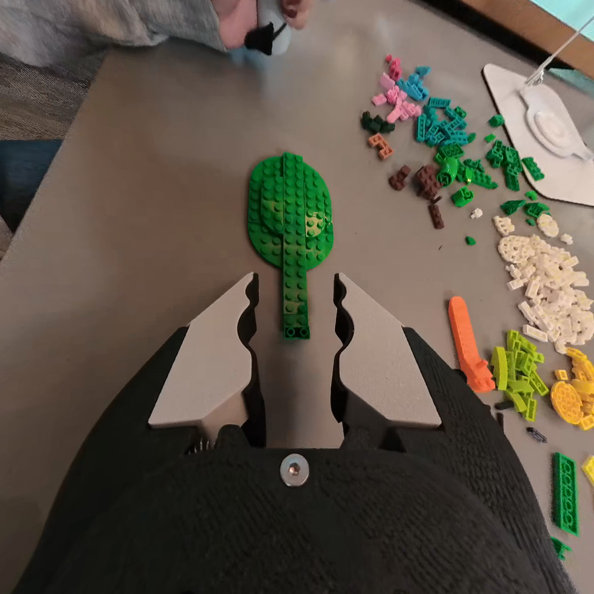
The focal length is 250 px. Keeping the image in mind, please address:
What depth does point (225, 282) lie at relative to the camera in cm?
15.8

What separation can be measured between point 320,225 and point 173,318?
116 mm

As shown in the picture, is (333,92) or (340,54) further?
(340,54)

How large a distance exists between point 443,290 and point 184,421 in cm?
21.5

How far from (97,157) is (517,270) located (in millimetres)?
350

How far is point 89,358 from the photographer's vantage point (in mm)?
126

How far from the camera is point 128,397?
6.8 cm

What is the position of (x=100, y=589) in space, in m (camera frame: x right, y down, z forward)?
(-0.029, 0.043, 0.037)

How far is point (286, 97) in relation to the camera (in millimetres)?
222

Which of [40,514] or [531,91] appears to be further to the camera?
[531,91]

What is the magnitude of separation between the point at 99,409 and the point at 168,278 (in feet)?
0.242

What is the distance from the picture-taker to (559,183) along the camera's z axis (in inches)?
12.43

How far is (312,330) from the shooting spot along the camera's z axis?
16.5 cm

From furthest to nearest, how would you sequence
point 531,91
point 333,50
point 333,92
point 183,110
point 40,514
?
point 531,91
point 333,50
point 333,92
point 183,110
point 40,514

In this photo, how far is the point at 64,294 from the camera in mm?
130

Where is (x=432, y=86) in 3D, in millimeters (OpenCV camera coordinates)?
(164, -255, 302)

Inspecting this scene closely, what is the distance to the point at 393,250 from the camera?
20.7 centimetres

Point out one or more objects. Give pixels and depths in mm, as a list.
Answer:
- grey table (161, 161): 169 mm
- green brick assembly (290, 208): 177 mm
